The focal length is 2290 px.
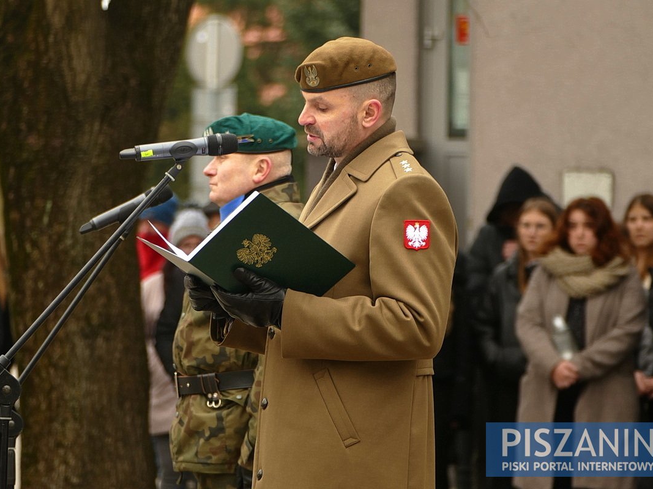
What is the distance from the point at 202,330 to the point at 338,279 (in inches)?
117

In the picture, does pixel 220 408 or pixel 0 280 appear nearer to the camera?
pixel 220 408

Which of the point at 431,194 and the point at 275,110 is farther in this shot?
the point at 275,110

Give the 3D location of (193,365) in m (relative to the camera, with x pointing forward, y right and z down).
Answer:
(9.65, -0.56, 0.51)

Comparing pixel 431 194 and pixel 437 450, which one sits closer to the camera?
pixel 431 194

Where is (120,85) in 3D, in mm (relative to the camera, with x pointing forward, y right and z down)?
(11323, -1022, -790)

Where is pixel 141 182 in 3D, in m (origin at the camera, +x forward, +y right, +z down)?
(11.87, -0.96, -0.32)

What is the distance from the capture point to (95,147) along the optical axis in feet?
36.9

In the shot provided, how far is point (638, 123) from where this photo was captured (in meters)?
18.4

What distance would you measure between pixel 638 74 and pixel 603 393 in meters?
5.73

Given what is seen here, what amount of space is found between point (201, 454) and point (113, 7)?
9.18ft

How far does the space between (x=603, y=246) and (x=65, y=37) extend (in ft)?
12.9

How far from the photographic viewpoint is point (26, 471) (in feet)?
37.3

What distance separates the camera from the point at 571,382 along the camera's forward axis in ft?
42.9

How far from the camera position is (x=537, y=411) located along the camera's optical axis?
13366 millimetres

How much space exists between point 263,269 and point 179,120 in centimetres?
4701

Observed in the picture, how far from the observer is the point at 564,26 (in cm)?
1896

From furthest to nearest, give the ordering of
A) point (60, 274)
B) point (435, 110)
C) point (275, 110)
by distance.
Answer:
point (275, 110), point (435, 110), point (60, 274)

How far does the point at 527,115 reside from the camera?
19.4m

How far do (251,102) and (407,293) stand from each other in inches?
1898

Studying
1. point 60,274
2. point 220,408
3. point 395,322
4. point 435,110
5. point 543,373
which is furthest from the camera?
point 435,110

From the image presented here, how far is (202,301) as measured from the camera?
6.86 metres

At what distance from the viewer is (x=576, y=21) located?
18.9m
